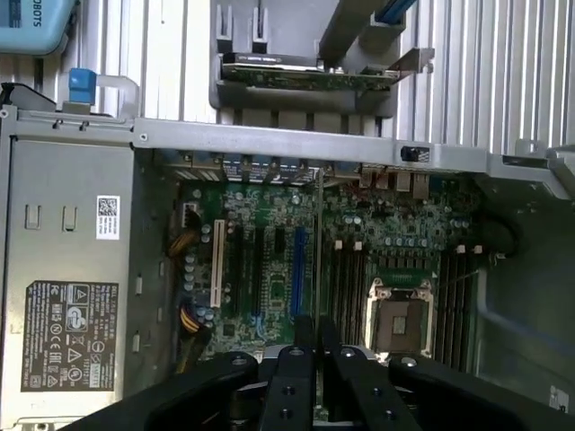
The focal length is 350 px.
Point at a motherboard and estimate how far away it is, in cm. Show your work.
Pixel: (250, 277)
Opposite edges: (179, 268), (440, 262)
Size in pixels = √((440 - 179)² + (268 - 262)²) = 261 px
Physical size ≈ 27.9 cm
Distance from the camera = focal length · physical size / size in pixels = 350 · 27.9 / 261 = 37.4 cm
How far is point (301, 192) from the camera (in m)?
0.369
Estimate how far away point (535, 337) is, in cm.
31.6
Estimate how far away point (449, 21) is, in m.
0.413
